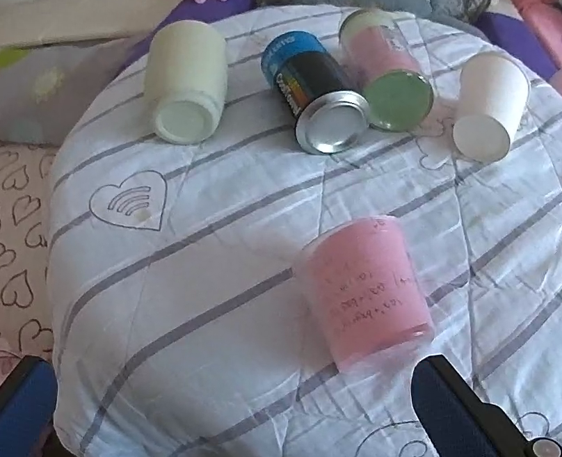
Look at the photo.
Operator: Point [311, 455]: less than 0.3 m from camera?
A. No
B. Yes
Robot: B. Yes
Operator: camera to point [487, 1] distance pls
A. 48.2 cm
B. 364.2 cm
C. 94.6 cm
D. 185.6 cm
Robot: C. 94.6 cm
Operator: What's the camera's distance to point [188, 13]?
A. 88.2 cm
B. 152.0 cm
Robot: A. 88.2 cm
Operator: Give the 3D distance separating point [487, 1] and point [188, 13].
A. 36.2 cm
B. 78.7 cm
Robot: B. 78.7 cm
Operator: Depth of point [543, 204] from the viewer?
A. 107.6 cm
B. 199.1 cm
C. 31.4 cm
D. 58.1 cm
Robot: C. 31.4 cm
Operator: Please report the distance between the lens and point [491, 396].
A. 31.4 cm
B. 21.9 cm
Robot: B. 21.9 cm
